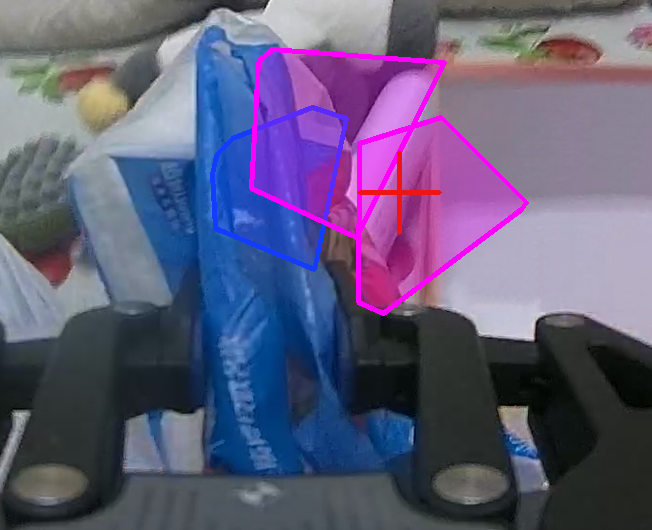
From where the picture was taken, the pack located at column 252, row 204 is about 126 mm away.
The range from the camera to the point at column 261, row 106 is 137 mm.
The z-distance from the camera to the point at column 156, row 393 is 94 mm.
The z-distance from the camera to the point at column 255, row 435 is 107 mm.
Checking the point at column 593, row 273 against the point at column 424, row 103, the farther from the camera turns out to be the point at column 424, row 103.
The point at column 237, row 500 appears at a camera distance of 60 mm.
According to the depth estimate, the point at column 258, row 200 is 126 mm from the camera.
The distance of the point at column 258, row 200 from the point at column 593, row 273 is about 421 mm.
